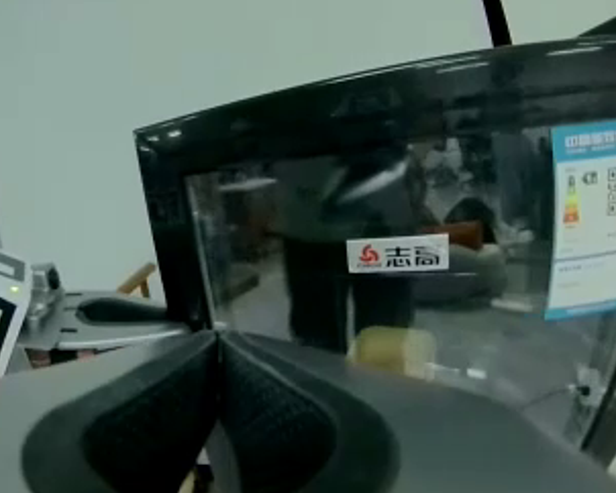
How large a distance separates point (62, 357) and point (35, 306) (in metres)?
0.042

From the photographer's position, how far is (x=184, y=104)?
2.381 feet

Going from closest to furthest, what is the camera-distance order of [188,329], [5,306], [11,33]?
[5,306], [188,329], [11,33]

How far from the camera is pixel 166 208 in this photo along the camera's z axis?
21.3cm

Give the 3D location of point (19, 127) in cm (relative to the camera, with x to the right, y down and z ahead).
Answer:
(-91.3, -35.5, 65.4)

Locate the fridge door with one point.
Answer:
[482,333]

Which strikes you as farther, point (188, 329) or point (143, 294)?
point (143, 294)

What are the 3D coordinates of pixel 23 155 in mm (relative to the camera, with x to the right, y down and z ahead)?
(-904, -261, 686)

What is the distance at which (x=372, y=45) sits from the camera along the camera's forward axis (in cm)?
75.0

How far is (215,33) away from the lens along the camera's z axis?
67.5 centimetres

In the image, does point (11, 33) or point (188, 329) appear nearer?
point (188, 329)

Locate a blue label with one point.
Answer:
(598, 190)

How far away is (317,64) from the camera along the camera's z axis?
29.34 inches

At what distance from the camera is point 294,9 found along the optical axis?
68.7 cm

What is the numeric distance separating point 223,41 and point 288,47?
18.1 centimetres

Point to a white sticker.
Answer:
(398, 255)

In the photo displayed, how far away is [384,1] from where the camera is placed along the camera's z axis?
713mm

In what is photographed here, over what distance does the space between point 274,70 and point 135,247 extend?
66.0 cm

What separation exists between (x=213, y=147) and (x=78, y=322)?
169 mm

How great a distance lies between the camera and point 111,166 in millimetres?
745
